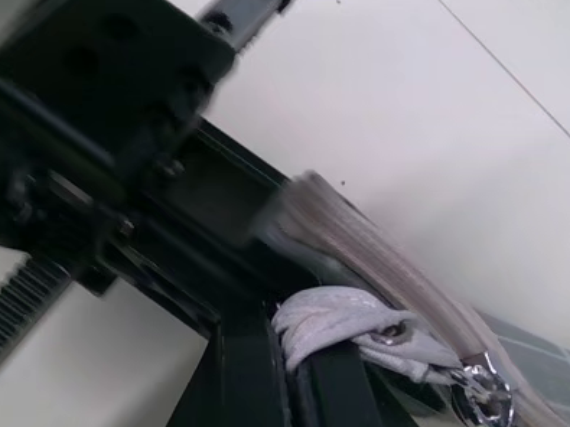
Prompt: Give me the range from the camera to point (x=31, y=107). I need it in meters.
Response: 0.09

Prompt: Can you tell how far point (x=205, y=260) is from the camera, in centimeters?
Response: 10

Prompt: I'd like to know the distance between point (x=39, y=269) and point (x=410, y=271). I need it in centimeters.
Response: 6

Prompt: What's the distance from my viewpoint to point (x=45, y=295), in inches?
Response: 4

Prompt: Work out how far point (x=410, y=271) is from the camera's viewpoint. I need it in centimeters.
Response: 9

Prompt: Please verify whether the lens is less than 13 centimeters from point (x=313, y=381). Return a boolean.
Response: True

